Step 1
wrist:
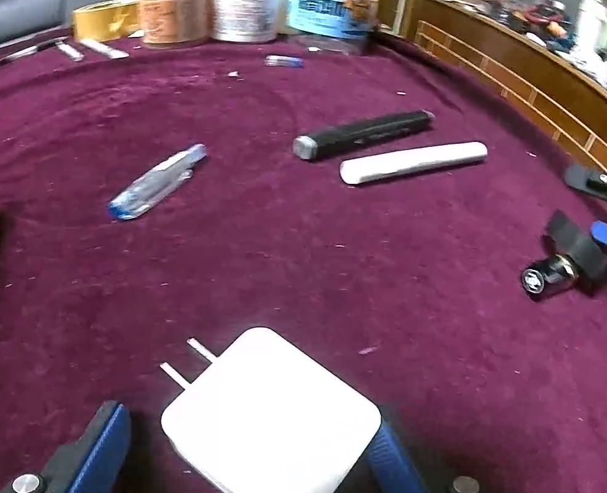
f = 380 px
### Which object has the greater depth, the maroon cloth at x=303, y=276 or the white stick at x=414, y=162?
The farther one is the white stick.

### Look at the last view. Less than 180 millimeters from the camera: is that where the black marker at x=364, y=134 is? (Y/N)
N.

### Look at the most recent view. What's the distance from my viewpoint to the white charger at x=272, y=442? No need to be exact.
About 89 millimeters from the camera.

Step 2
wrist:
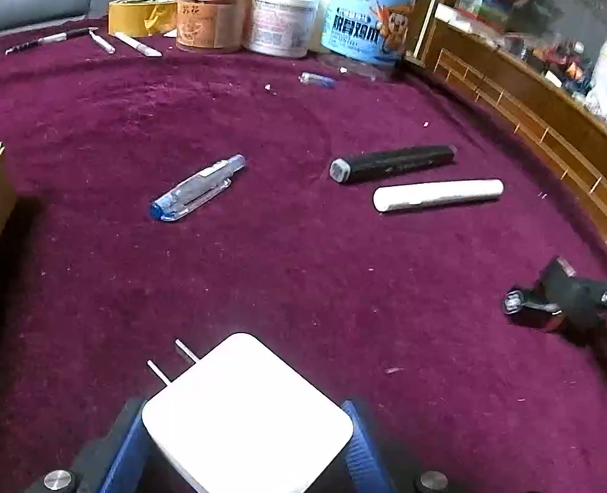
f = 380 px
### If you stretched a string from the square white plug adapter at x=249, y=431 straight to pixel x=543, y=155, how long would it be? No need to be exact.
Just about 1038 millimeters.

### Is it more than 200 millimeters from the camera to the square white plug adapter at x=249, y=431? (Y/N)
N.

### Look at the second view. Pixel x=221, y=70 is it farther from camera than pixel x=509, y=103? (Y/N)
N.

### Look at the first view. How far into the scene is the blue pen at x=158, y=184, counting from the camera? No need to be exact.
Around 182 millimeters.

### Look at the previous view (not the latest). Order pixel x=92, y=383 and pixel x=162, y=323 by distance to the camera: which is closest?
I'd say pixel x=92, y=383.

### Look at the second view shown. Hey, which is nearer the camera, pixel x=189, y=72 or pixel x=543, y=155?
Pixel x=189, y=72 is the nearer one.

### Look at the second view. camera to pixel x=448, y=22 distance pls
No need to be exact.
I'd say 1110 millimeters.

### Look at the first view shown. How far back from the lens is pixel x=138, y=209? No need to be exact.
That's 171 millimeters.

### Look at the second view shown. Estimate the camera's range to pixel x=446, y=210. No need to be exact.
251 millimeters from the camera.

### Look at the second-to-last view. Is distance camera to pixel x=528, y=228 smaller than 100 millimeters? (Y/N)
N.

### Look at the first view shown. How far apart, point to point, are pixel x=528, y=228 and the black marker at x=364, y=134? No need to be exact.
Somewhere around 128 millimeters.

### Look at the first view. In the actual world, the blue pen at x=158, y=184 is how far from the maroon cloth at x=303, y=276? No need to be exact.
Just about 89 millimeters.

